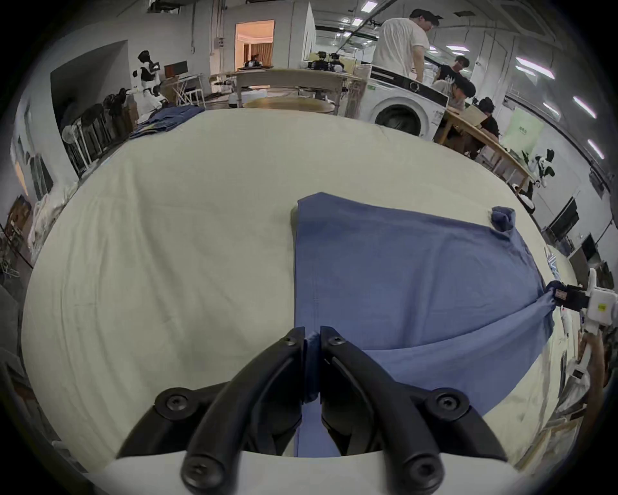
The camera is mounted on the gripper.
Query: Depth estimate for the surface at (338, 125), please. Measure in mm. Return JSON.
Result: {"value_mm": 500}
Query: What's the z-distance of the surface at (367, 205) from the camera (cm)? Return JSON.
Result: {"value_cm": 23.9}
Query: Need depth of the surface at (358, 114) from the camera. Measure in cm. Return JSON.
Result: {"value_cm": 96.0}
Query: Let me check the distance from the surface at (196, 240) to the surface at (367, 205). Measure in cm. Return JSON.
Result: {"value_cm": 22.4}
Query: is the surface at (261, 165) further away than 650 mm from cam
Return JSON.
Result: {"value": false}
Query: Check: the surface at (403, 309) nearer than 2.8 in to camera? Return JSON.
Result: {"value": false}
